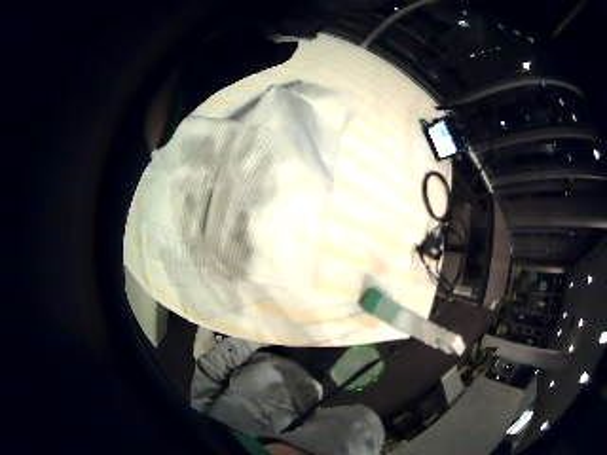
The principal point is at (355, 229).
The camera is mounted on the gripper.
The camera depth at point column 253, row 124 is 12.7 cm.
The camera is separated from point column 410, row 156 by 37.7 cm.
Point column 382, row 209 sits 32.2 cm from the camera.
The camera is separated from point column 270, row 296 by 21.6 cm.
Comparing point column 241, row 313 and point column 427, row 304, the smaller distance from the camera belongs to point column 241, row 313.
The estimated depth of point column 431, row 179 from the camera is 42.5 cm.
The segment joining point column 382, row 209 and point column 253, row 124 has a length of 27.5 cm.
